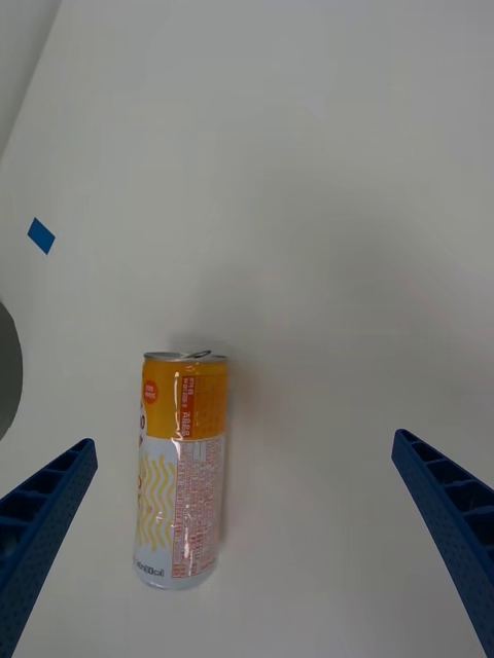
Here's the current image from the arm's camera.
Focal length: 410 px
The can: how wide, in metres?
0.049 m
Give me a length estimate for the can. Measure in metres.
0.131 m
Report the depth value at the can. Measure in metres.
0.223 m
